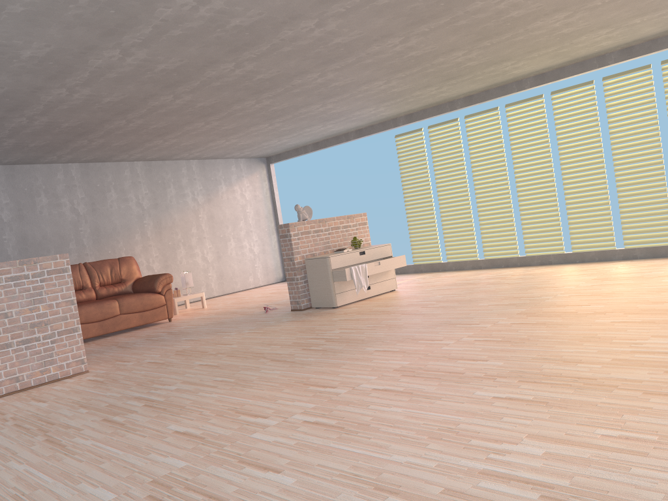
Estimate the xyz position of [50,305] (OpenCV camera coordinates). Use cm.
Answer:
(-239, 47, 488)

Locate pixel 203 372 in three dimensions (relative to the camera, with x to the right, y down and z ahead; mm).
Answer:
(-978, 919, 4348)

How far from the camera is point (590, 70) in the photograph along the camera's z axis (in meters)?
7.01

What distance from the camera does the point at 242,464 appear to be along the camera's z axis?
246cm

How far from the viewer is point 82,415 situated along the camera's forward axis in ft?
11.9

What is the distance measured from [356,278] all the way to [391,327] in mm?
1641

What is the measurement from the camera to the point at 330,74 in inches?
231

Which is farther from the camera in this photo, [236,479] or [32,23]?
[32,23]

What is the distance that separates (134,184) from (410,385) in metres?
7.42

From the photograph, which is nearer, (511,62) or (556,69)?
(511,62)

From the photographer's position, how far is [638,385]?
267 centimetres

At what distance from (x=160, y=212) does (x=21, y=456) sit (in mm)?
7017

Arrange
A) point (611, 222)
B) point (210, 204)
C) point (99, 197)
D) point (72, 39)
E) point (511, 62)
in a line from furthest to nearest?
point (210, 204) → point (99, 197) → point (611, 222) → point (511, 62) → point (72, 39)

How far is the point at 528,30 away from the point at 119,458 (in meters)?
4.93

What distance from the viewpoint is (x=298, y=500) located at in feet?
6.74

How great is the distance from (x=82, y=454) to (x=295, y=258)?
4.15 meters

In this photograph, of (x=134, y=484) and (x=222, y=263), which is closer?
(x=134, y=484)

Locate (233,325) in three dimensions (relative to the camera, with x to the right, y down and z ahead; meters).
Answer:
(-1.14, 0.85, 6.54)

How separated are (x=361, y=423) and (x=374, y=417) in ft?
0.31

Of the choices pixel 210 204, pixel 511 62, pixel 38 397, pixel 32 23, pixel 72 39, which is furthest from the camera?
pixel 210 204

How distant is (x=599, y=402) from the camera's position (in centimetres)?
255

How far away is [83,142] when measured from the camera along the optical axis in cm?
735

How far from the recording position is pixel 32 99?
17.0 ft
